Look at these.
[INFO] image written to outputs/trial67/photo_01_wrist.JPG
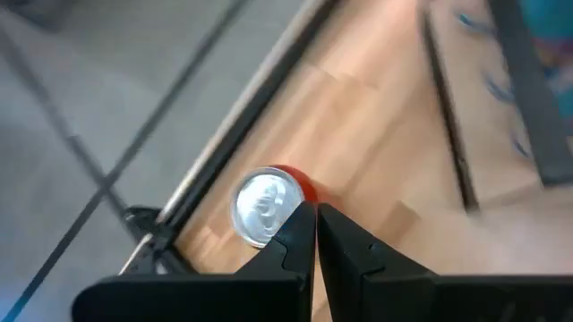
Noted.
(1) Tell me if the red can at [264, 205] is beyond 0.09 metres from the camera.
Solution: yes
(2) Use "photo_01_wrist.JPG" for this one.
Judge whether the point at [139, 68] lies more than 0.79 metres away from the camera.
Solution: yes
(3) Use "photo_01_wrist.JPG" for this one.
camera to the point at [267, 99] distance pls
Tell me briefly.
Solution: 0.351 metres or so.
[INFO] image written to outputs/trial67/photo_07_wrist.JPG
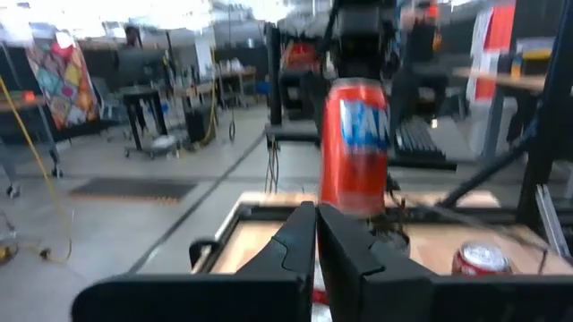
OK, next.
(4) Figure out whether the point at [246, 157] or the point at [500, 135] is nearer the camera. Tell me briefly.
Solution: The point at [500, 135], by the look of it.
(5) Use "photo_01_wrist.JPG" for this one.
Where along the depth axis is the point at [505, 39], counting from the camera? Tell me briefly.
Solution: I'd estimate 0.113 metres.
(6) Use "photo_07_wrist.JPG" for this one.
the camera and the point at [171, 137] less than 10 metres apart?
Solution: yes
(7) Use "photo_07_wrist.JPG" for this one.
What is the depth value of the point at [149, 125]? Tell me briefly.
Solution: 4.430 metres, roughly.
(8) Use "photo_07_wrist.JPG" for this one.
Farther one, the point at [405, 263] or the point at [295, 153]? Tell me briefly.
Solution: Probably the point at [295, 153].
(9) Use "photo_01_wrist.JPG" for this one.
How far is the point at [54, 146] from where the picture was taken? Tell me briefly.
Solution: I'd estimate 1.933 metres.
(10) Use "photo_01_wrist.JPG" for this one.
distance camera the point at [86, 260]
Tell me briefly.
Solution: About 1.621 metres from the camera.
